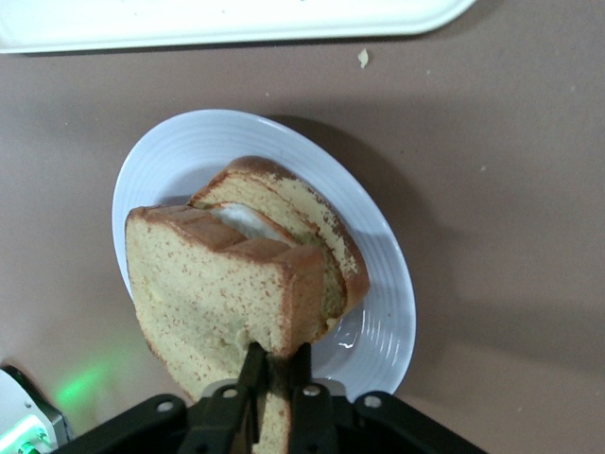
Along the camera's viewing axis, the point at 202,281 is 17 cm out.
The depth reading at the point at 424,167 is 18 cm.
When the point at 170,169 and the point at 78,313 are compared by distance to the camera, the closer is the point at 170,169.
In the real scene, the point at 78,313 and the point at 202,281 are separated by 32 cm, point to point.
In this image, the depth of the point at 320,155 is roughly 17 cm.
